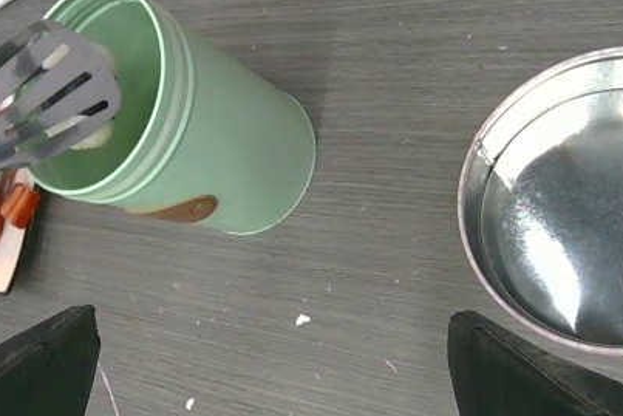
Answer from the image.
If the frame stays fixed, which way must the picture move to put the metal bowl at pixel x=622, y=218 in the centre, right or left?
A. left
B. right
A.
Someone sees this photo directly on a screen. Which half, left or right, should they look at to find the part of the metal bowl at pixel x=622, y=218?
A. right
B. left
A.
